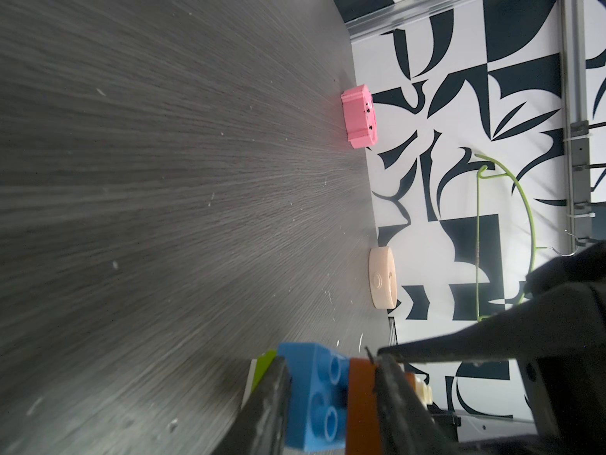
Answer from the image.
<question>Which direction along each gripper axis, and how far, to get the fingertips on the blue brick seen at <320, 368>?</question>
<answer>Should be 0.3 cm to the left, 0.3 cm up and 0.1 cm back.</answer>
